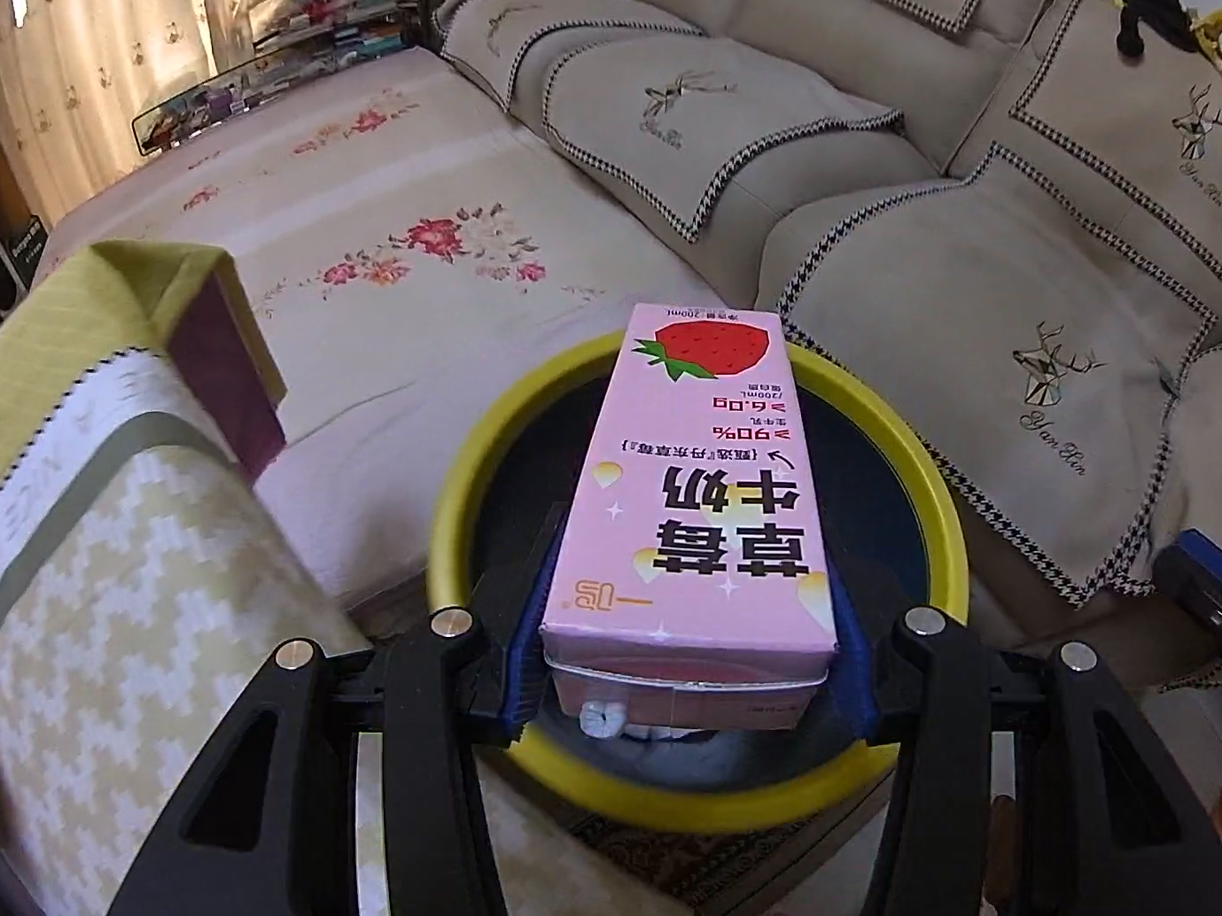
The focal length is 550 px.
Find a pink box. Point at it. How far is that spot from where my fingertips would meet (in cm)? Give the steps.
Where the fingertips would meet: at (678, 528), depth ≈ 13.1 cm
Pink box: at (691, 600), depth ≈ 8.5 cm
Forward = object depth − fingertip depth = 8.5 − 13.1 = -4.6 cm
Right of the fingertips ≈ 0.2 cm
Down from the fingertips ≈ 0.0 cm
Straight-line distance = √(forward² + right² + down²) = √((-4.6)² + 0.2² + 0.0²) = 4.6 cm
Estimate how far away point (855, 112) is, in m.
0.963
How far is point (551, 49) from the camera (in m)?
1.100
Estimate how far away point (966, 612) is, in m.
0.204
